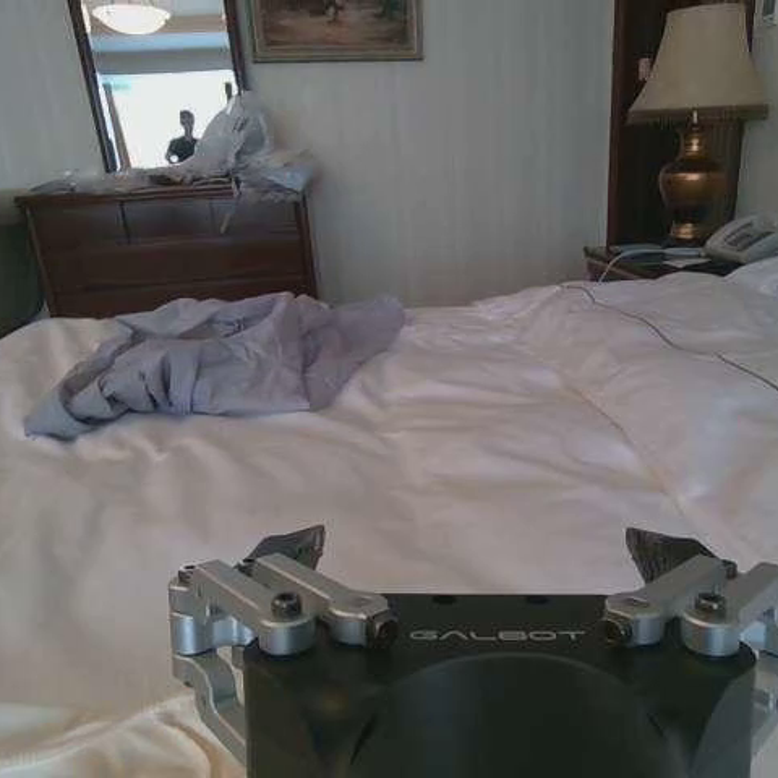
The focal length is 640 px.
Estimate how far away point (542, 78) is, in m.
3.14
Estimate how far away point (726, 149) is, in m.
2.15
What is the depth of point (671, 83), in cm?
195.1
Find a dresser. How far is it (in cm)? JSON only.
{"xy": [119, 252], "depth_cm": 267.1}
